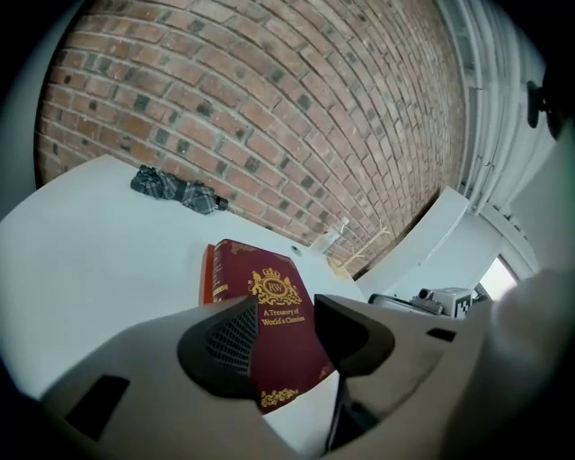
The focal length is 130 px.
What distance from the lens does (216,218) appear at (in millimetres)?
364

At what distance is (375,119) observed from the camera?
0.369 metres

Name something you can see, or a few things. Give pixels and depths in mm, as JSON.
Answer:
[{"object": "top book", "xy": [274, 315], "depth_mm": 164}]

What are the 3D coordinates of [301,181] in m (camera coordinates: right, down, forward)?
(0.055, -0.173, 0.461)

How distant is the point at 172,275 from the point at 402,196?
111.9 cm

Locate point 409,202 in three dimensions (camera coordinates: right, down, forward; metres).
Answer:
(0.911, -0.211, 0.792)

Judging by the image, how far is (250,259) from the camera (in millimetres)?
213

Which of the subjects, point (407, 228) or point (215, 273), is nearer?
point (215, 273)

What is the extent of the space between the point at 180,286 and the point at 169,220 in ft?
0.511

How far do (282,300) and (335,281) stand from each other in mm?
475

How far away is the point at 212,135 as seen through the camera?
0.288 meters

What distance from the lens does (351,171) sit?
0.492 m

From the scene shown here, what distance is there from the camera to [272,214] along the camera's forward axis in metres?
0.510

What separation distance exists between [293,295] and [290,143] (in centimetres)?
40.0

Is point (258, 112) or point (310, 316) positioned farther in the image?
point (258, 112)

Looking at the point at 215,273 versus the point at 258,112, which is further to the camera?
the point at 258,112

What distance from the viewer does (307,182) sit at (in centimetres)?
47.2

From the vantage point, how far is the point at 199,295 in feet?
0.583
